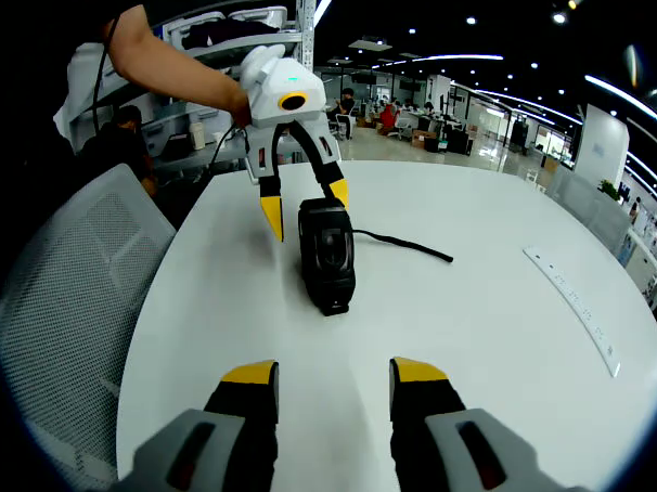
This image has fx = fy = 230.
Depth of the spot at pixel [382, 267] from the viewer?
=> 26.6 centimeters.
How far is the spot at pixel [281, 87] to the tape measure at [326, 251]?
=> 15.5 centimeters.
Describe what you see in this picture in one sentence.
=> A hand-held white gripper with yellow-tipped fingers is at a black device with a dark strap on a white table, with a white power strip to the right and a large open office in the background.
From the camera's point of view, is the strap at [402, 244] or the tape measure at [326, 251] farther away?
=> The strap.
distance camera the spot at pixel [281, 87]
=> 16.6 centimeters.
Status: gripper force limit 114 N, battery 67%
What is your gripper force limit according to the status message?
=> 114 N
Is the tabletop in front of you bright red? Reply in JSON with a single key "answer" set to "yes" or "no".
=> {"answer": "no"}
